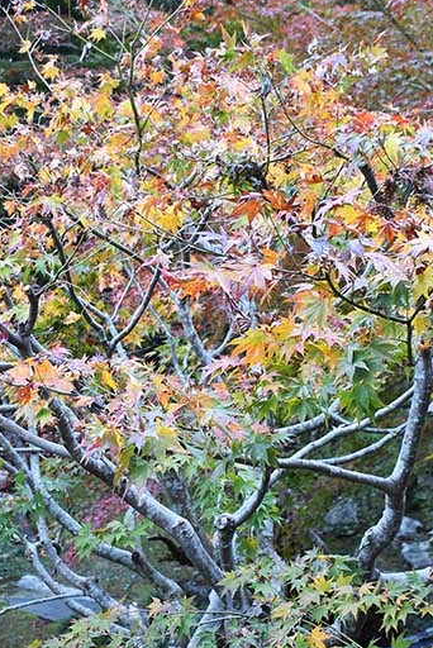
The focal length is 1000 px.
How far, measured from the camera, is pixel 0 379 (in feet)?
12.1

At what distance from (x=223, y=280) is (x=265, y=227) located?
85 centimetres

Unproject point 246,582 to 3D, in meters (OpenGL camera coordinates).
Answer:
(0.12, -1.08, -4.08)

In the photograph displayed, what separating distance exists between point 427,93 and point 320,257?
16.4ft

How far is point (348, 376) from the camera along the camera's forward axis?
3615mm

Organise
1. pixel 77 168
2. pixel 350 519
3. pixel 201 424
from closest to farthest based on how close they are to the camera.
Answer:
pixel 201 424
pixel 77 168
pixel 350 519

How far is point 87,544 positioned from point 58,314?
136cm

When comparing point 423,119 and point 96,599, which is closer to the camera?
point 96,599

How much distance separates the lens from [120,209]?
4.66 m

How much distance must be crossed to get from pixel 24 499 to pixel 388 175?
104 inches

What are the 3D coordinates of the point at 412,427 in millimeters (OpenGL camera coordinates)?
(733, -392, -3768)

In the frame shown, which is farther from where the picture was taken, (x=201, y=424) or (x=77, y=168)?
(x=77, y=168)

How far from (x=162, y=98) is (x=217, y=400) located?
300 centimetres

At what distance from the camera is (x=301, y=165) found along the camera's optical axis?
4.57m

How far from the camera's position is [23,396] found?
11.5ft

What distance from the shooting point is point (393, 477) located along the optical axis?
3864 millimetres

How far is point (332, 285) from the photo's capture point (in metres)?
3.36

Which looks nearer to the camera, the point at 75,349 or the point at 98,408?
the point at 98,408

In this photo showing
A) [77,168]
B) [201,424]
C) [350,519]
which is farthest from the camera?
[350,519]

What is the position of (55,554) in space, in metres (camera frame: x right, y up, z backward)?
(-0.86, -1.24, -5.23)

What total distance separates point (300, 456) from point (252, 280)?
1140 millimetres

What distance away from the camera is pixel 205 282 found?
3.94 metres

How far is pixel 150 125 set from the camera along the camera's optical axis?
5254mm
